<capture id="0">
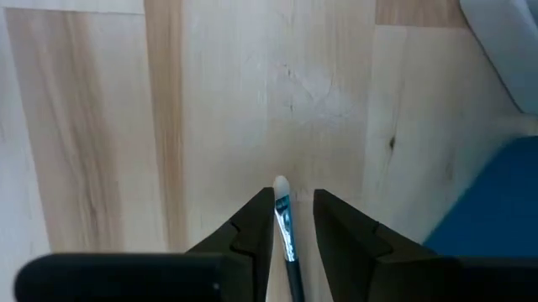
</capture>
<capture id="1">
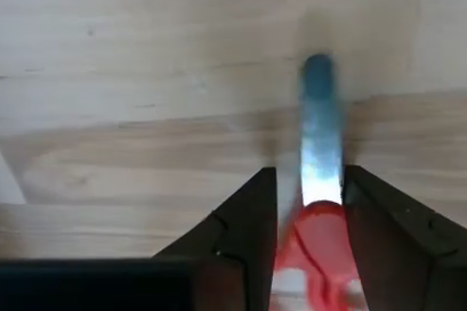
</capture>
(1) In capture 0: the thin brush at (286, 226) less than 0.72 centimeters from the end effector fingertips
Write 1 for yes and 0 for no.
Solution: 0
